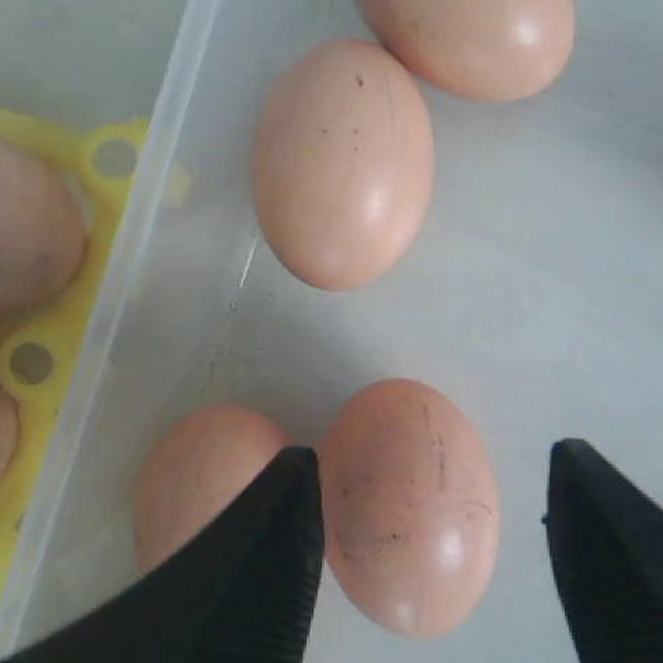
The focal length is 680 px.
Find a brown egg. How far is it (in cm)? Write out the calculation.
Pixel: (409, 493)
Edge pixels: (400, 378), (421, 636)
Apparent size = √((421 − 400)² + (636 − 378)²) = 259 px
Real size ≈ 5.7 cm
Distance from the camera = focal length × real size / apparent size = 680 × 5.7 / 259 = 15.0 cm
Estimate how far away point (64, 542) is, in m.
0.197
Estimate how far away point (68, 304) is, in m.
0.155
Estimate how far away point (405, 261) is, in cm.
19.2
